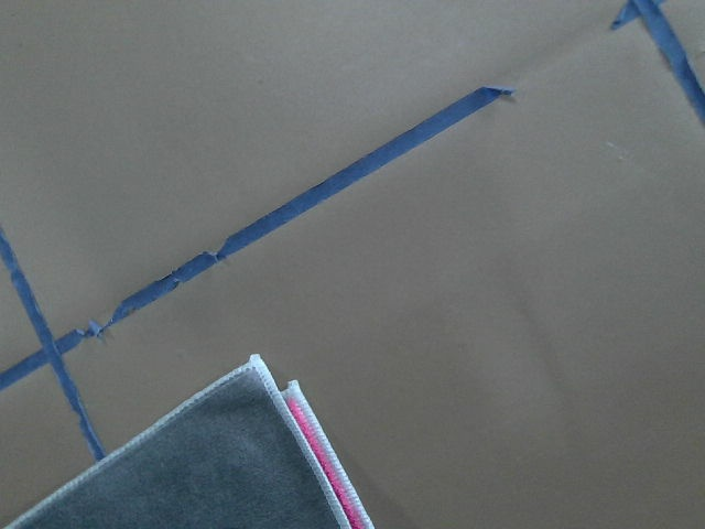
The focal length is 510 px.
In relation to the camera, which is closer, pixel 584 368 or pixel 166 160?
pixel 584 368

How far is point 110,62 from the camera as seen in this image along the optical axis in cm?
32.2

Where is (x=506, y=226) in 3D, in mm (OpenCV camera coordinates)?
(83, -20, 276)

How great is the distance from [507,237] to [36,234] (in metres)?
0.296

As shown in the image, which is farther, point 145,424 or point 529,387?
point 145,424

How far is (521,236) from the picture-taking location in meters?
0.275

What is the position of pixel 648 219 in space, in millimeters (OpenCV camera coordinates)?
(152, -22, 263)

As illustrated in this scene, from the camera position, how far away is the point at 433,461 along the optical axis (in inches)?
11.22

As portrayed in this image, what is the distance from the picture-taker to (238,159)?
306 millimetres

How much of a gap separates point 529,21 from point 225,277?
223 mm

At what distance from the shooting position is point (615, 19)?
0.870ft

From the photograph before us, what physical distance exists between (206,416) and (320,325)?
0.090 metres

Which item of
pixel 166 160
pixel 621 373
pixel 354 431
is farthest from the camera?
pixel 166 160

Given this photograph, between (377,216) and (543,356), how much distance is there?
0.118 metres

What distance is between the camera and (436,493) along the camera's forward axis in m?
0.285

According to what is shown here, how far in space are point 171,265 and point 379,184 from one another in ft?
0.452

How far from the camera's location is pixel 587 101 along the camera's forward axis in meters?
0.268

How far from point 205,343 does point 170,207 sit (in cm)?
8.6

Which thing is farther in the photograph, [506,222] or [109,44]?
[109,44]

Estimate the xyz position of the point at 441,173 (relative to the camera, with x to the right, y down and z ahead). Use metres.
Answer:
(0.048, -0.050, 0.283)

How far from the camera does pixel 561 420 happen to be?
0.272 meters

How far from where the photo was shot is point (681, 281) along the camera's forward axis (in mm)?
260

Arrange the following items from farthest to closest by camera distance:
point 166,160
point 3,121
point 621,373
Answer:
1. point 3,121
2. point 166,160
3. point 621,373
